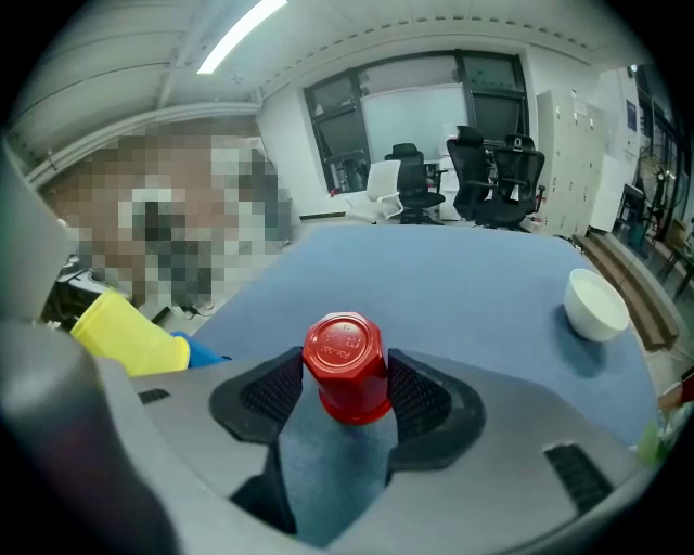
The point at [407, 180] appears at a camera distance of 74.4in.
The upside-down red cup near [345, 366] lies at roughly 3.1in from the camera.
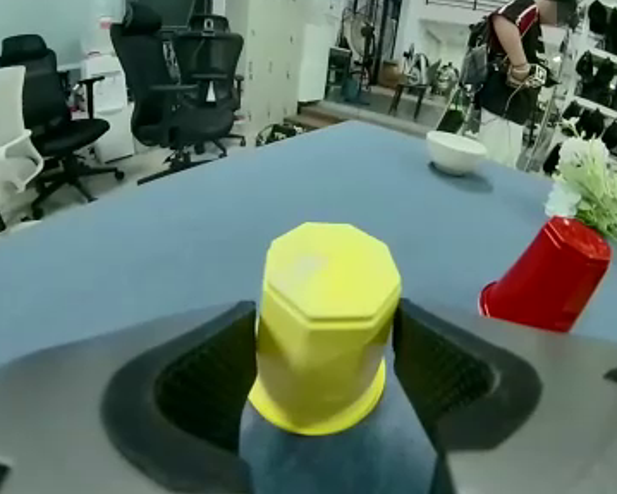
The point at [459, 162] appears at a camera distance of 13.1in.
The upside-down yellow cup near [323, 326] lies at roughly 3.7in from the camera.
